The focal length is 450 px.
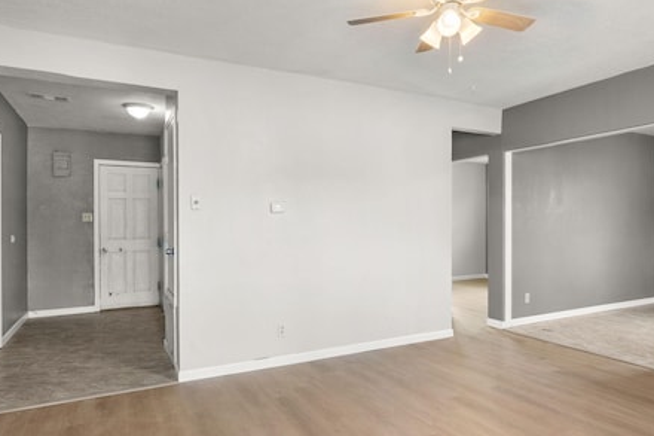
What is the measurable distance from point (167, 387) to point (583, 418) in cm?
308

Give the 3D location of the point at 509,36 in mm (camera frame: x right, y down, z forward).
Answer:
(1359, -1349, 3342)

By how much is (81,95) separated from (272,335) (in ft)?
10.7

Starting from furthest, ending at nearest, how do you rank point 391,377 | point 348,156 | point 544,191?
point 544,191 → point 348,156 → point 391,377

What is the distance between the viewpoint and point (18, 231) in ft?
18.7

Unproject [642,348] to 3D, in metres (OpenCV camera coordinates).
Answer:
(3.24, 1.34, 4.49)

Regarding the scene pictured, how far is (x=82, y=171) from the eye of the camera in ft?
21.3

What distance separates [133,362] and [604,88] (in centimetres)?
526

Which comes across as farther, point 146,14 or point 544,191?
point 544,191

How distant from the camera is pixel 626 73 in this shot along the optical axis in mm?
4155

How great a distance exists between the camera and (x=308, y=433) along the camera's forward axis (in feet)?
9.10

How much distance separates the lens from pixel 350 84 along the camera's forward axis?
4488 mm

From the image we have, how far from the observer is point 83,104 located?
17.0 ft

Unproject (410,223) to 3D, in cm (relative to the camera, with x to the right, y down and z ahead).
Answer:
(92, 7, 483)

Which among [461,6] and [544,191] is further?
[544,191]

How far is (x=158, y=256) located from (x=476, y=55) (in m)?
5.43

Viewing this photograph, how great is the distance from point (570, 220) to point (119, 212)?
6.42 metres

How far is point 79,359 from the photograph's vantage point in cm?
431

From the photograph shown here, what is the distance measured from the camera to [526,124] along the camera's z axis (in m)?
5.18

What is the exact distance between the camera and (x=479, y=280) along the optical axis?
9861mm

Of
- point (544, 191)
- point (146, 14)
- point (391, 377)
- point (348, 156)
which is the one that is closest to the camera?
point (146, 14)

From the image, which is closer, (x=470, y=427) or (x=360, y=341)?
(x=470, y=427)

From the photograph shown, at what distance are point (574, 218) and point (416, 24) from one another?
164 inches
